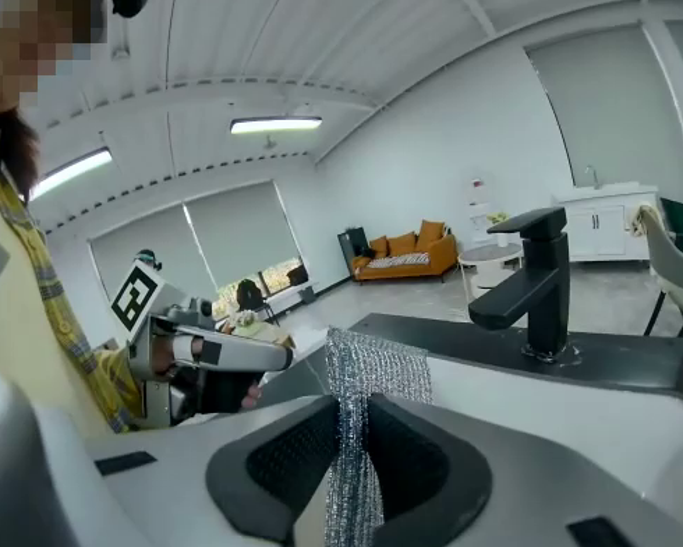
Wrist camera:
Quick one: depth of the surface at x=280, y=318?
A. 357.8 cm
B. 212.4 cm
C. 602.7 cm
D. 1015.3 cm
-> A
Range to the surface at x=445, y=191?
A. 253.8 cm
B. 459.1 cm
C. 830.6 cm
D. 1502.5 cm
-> A
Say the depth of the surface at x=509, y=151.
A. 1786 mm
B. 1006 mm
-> A
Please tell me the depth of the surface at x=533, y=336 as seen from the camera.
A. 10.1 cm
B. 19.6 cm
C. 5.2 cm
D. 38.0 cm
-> B
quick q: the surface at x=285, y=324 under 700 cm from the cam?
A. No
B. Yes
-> B
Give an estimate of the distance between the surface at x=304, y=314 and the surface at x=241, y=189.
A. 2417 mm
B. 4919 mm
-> A
